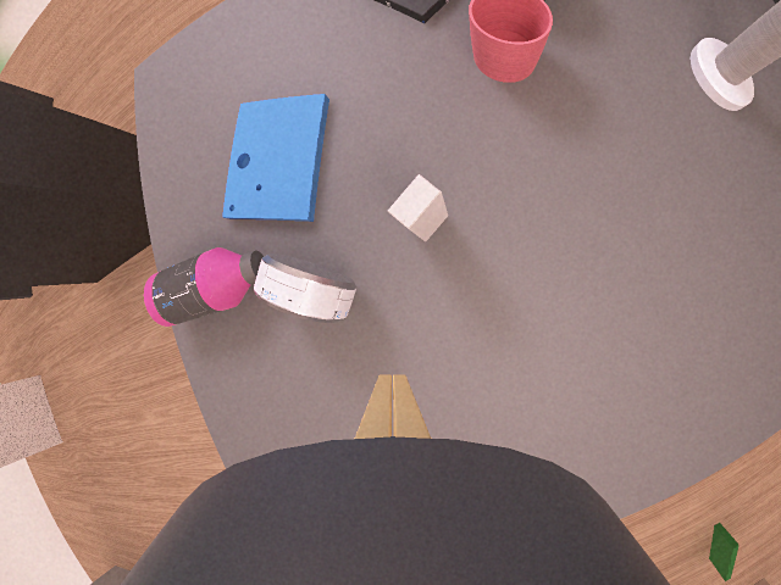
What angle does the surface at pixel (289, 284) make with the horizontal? 7°
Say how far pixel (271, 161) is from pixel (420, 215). 20 centimetres
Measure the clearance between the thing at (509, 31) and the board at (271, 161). 15 centimetres
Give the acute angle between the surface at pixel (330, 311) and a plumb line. 32°
